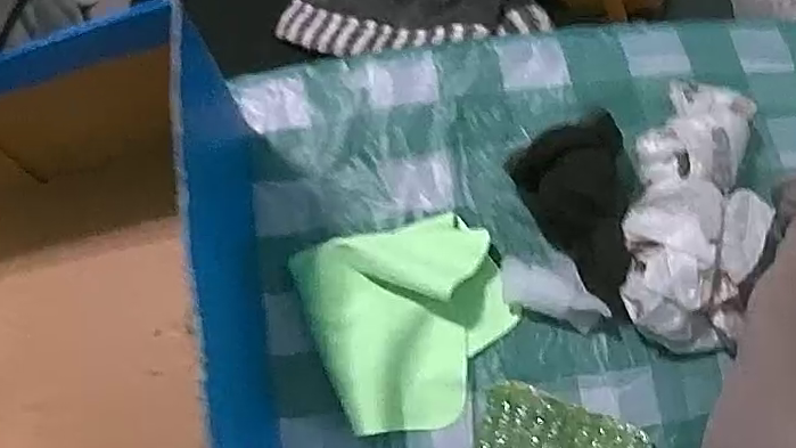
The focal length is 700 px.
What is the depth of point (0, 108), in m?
0.27
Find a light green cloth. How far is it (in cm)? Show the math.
Pixel: (410, 303)
Edge pixels: (384, 233), (450, 424)
Apparent span = √((450 - 384)² + (424 - 233)²) = 202 px
True span ≈ 9.2 cm
Depth = focal length × true span / apparent span = 700 × 9.2 / 202 = 31.9 cm
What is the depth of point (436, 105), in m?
0.35
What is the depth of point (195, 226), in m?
0.23
